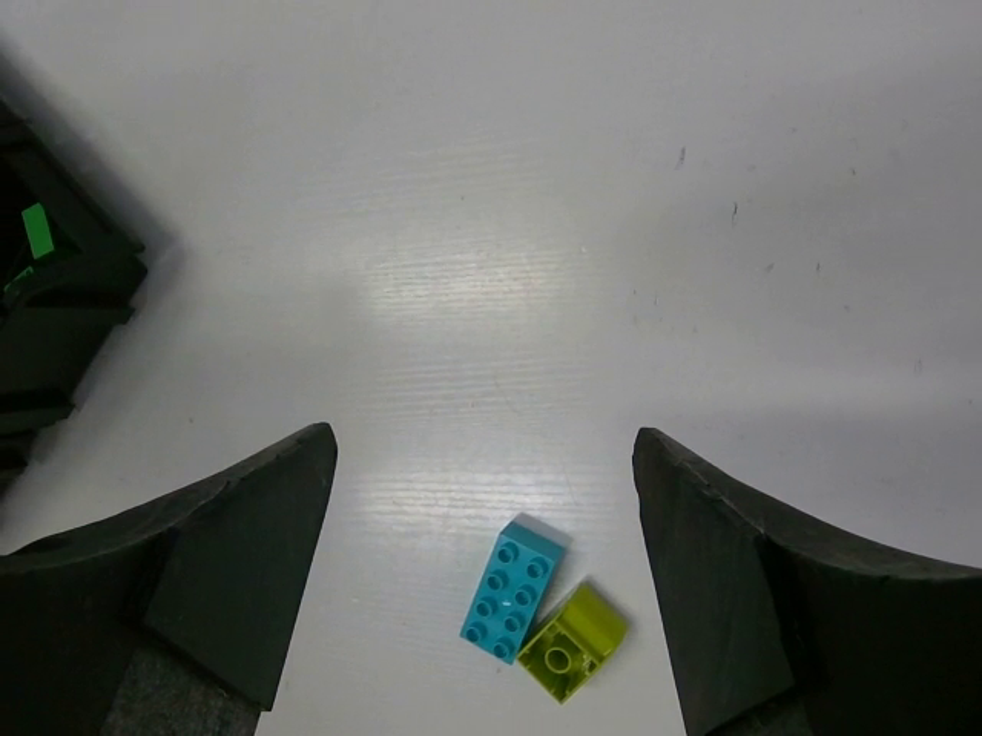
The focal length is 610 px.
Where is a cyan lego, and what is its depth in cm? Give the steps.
Pixel: (514, 591)
Endpoints: (484, 649), (537, 531)
Apparent size = sqrt((537 - 484)**2 + (649 - 531)**2) = 129 px
True size ~ 6.7 cm
Depth = focal length * true size / apparent size = 610 * 6.7 / 129 = 31.7 cm
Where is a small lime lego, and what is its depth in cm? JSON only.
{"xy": [570, 643], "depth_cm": 30.0}
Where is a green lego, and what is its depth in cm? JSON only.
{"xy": [37, 230], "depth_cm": 37.0}
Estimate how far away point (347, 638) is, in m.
0.362
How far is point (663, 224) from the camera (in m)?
0.285
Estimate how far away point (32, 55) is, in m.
0.404
